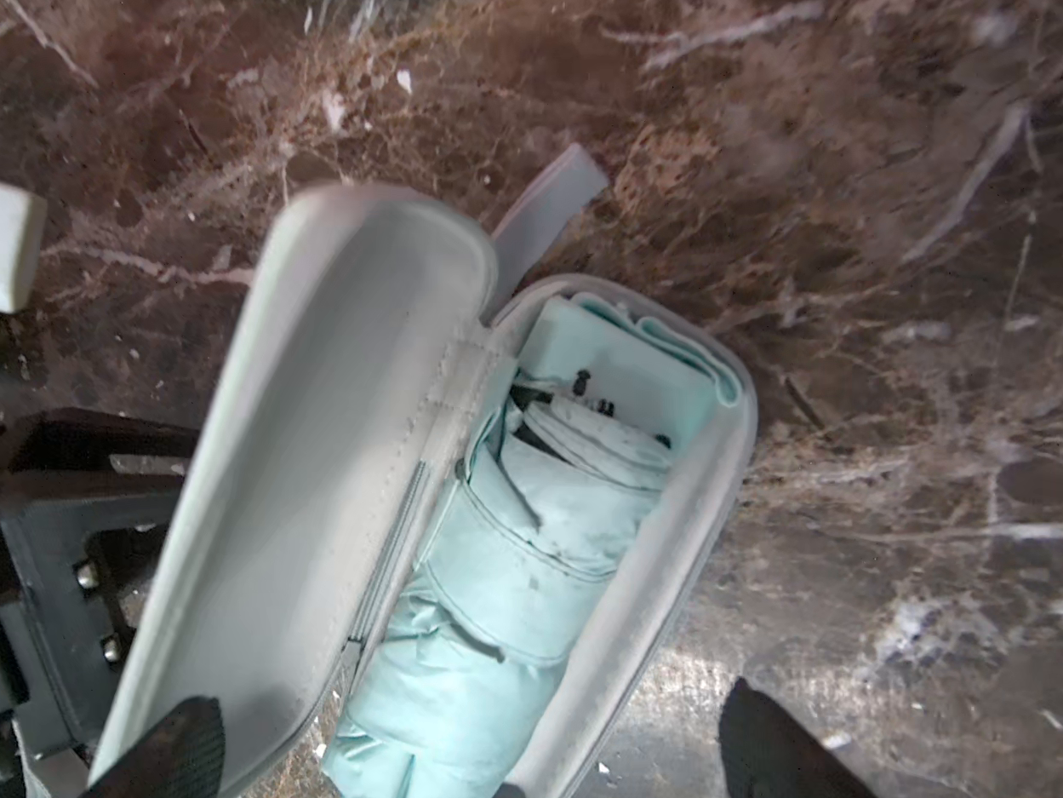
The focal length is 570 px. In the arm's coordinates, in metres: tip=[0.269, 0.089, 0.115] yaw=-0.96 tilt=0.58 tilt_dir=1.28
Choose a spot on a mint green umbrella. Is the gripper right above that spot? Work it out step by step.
Mint green umbrella: at (494, 580)
Going straight down, the gripper lands at: (552, 600)
Offset right in the image: about -0.015 m
Offset up in the image: about 0.005 m
Image right, in the arm's axes = (cos(yaw), sin(yaw)) = (cos(-0.96), sin(-0.96)) = (0.574, -0.819)
Image up, in the arm's axes = (-sin(yaw), cos(yaw)) = (0.819, 0.574)
Move = offset right * image right + offset up * image up = -0.015 * (0.574, -0.819) + 0.005 * (0.819, 0.574) = (-0.005, 0.015) m
Goal = tip + move = (0.269, 0.089) + (-0.005, 0.015) = (0.264, 0.104) m
Length of the move = sqrt((-0.005)^2 + 0.015^2) = 0.016 m
Lined up (within 0.02 m)? 0.016 < 0.02, so yes
